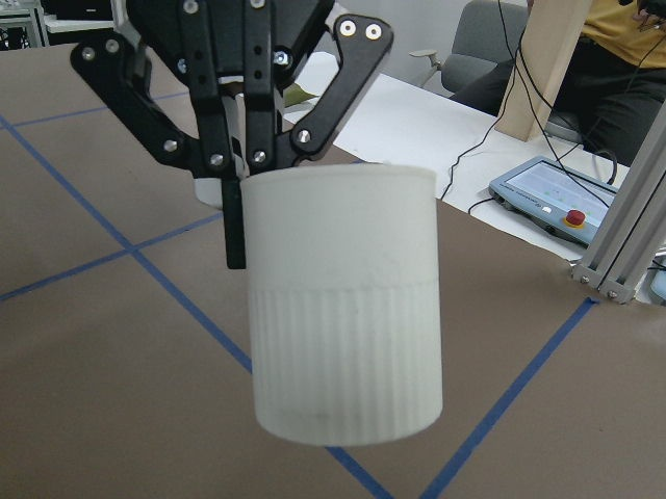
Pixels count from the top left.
the spot at pixel (261, 48) depth value	19 cm
depth at the spot at pixel (584, 173)	109 cm
camera depth of the spot at pixel (175, 318)	47 cm
the spot at pixel (181, 481) depth estimate	34 cm
